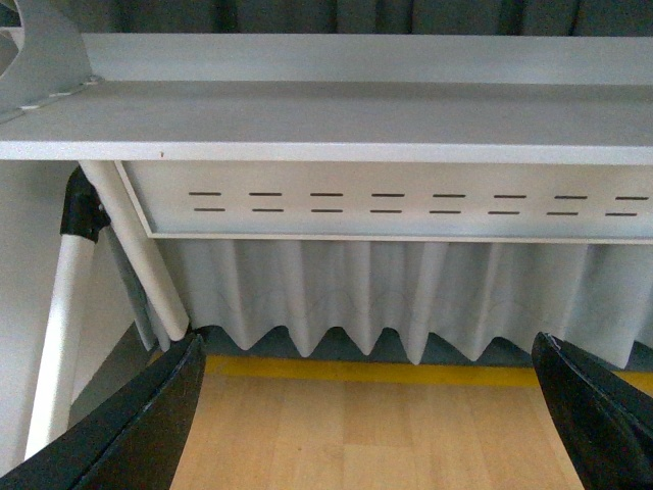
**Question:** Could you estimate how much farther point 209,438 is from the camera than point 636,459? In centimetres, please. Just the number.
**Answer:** 63.4

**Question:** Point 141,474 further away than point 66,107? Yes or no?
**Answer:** No.

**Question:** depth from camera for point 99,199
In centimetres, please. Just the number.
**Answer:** 55.7

